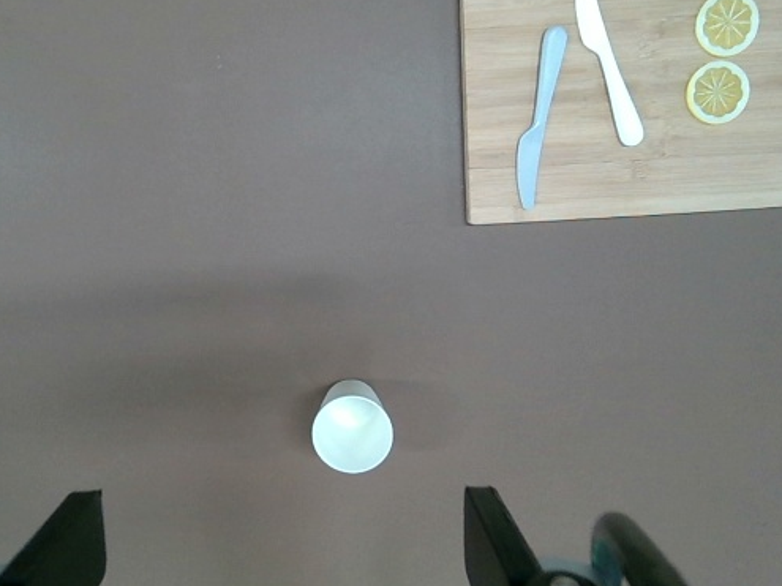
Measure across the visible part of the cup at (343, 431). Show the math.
Real span ~ 7.5 cm
Opposite edges: (315, 448), (382, 410)
Apparent span = sqrt((382 - 315)**2 + (448 - 410)**2) = 77 px
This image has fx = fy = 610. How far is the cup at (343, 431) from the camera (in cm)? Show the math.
Depth = focal length * real span / apparent span = 610 * 7.5 / 77 = 59.4 cm
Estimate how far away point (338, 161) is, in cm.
61.9
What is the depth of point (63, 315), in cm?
65.4
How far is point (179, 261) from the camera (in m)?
0.640
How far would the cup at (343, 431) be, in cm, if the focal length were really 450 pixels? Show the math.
Depth = focal length * real span / apparent span = 450 * 7.5 / 77 = 43.8 cm
